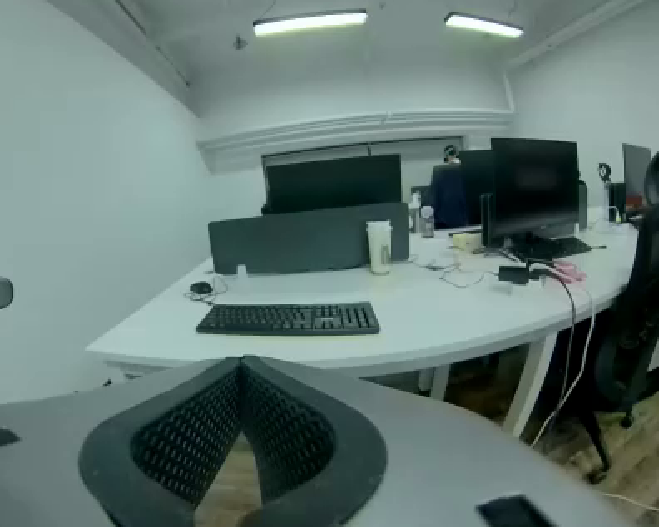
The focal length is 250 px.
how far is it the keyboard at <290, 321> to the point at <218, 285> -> Estimated: 18.4 inches.
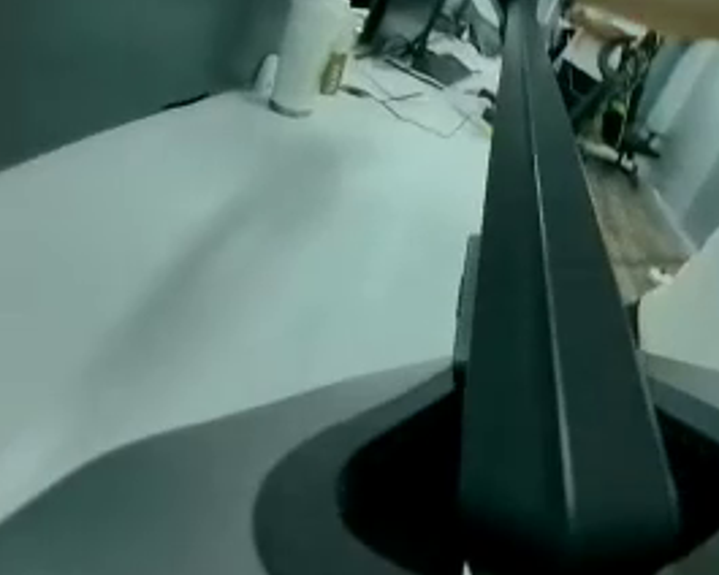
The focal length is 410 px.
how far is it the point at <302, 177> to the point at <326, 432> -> Estimated: 17.4 inches.
